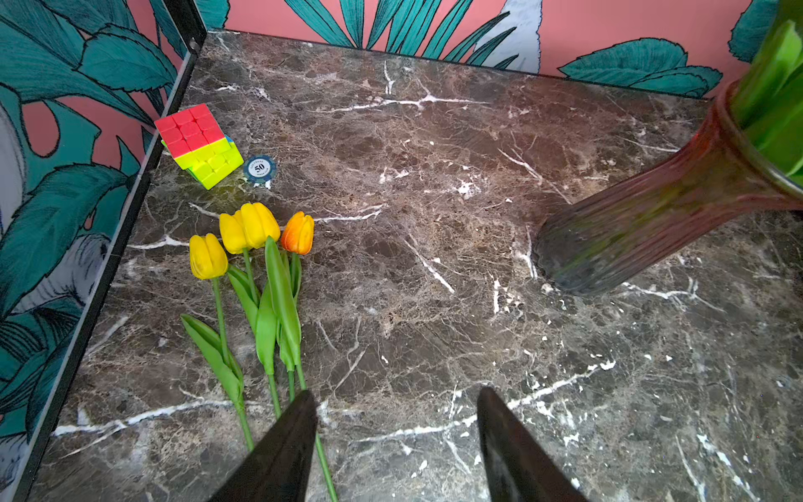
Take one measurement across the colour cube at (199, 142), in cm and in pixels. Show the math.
True size ≈ 5.5 cm
Opposite edges: (175, 160), (219, 128)
Size in pixels = sqrt((219 - 175)^2 + (160 - 128)^2) = 54 px
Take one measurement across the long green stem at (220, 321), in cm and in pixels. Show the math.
True size ≈ 8.7 cm
Opposite edges: (214, 278), (227, 365)
Size in pixels = sqrt((227 - 214)^2 + (365 - 278)^2) = 88 px
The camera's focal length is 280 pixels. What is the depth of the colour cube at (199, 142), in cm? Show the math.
Distance from the camera = focal length * true size / size in pixels = 280 * 5.5 / 54 = 28.5 cm
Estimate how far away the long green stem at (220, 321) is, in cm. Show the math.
Distance from the camera = focal length * true size / size in pixels = 280 * 8.7 / 88 = 27.7 cm
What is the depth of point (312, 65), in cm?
44.4
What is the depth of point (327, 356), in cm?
29.4
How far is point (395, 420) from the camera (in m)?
0.28
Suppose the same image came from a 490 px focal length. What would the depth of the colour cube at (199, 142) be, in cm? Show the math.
Distance from the camera = focal length * true size / size in pixels = 490 * 5.5 / 54 = 49.9 cm
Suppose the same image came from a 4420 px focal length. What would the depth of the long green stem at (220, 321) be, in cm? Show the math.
Distance from the camera = focal length * true size / size in pixels = 4420 * 8.7 / 88 = 437.0 cm
